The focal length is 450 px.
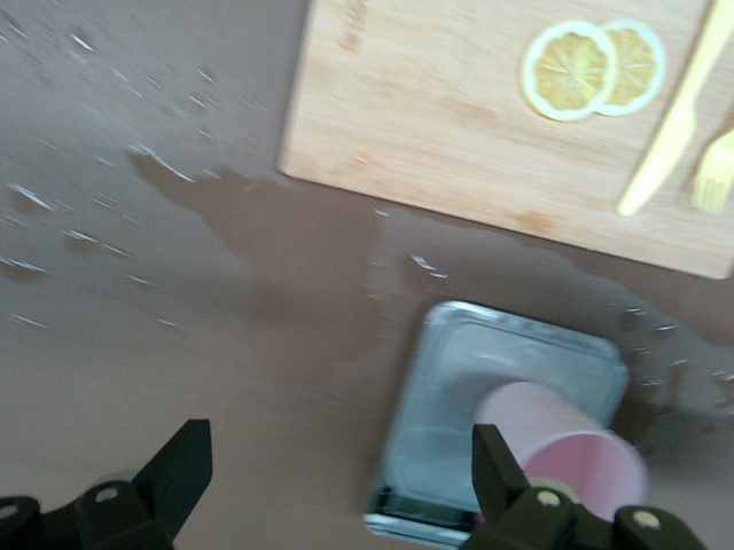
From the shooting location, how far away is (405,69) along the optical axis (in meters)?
0.283

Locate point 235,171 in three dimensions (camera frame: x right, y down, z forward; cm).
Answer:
(-9.4, -7.5, 30.7)

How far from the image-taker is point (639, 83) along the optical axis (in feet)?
0.944

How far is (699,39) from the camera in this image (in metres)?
0.282

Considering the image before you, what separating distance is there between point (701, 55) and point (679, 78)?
17 mm

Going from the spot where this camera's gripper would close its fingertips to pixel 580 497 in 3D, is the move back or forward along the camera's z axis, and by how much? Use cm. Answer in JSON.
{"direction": "forward", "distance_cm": 9.8}

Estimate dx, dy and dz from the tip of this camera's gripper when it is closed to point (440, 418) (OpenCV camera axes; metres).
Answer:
(0.060, 0.036, 0.150)

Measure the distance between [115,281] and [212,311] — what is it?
2.88 inches

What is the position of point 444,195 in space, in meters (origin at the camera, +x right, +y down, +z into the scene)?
(0.050, -0.058, 0.302)

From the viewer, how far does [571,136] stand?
11.64 inches

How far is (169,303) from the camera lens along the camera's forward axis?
0.327 m

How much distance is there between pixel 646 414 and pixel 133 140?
443mm

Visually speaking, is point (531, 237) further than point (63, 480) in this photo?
No

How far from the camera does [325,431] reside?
355mm

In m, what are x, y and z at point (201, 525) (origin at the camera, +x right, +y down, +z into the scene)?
(-0.142, 0.206, 0.370)

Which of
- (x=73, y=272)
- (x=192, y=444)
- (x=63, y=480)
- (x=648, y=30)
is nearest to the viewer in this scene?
(x=192, y=444)

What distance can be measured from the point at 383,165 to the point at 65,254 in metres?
0.236

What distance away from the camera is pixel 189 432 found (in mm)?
137

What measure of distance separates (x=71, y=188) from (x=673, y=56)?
412 mm

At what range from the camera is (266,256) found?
32.2 cm

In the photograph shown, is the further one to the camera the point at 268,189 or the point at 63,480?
the point at 63,480

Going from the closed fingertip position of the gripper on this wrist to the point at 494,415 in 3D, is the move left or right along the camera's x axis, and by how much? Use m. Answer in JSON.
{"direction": "right", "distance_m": 0.091}

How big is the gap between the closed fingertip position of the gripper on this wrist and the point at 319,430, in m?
0.201

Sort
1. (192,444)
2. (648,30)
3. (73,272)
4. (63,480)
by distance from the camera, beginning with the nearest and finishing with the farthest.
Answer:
(192,444)
(648,30)
(73,272)
(63,480)

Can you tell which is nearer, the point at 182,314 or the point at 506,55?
the point at 506,55

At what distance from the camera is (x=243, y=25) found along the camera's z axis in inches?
11.27

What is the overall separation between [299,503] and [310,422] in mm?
76
